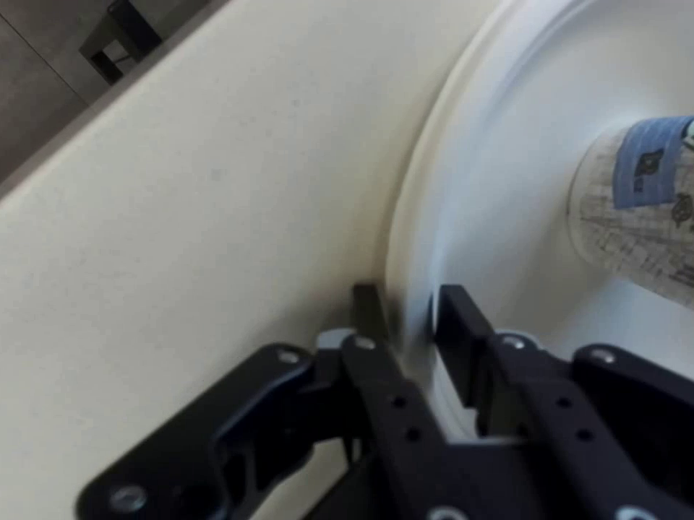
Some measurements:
| closer one (pixel (x=621, y=61), pixel (x=1, y=438)) | pixel (x=1, y=438) |
| pixel (x=102, y=38) z distance from camera | 26.7 centimeters |
| depth to pixel (x=272, y=375) | 11.1 centimeters |
| depth reading for pixel (x=285, y=338) | 16.7 centimeters |
